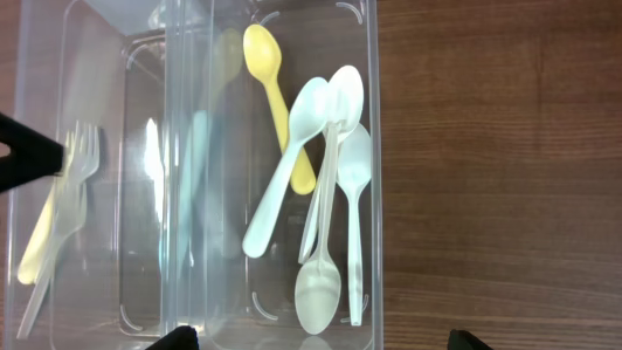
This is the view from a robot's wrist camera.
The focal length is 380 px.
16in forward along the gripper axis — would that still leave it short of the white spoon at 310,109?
No.

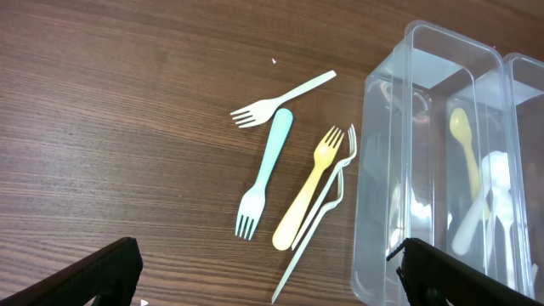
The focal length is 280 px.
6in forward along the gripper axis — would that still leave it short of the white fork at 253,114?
Yes.

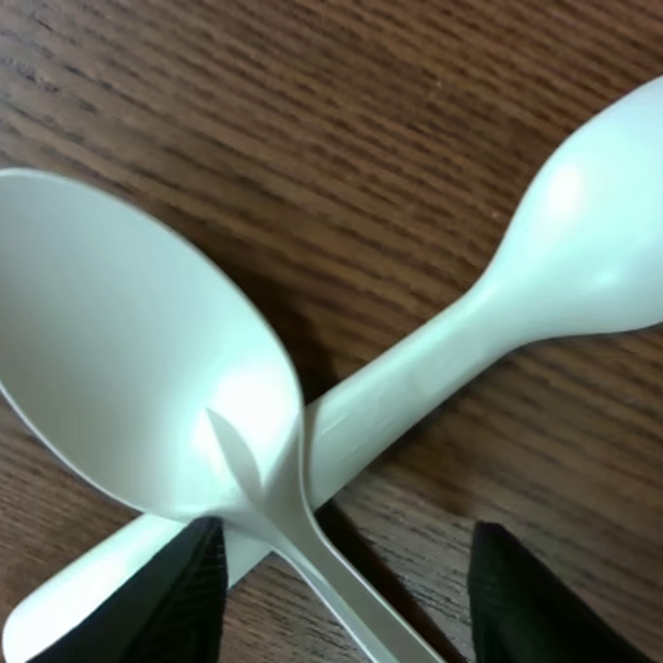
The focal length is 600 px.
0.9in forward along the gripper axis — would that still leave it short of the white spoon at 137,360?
No.

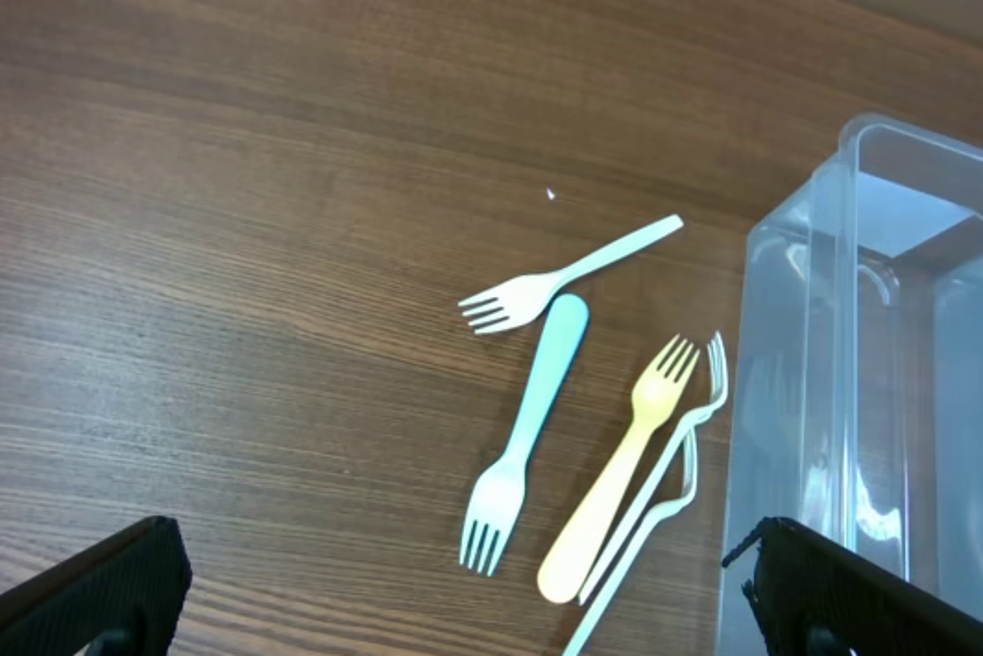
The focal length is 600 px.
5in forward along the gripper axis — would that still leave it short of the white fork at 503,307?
Yes.

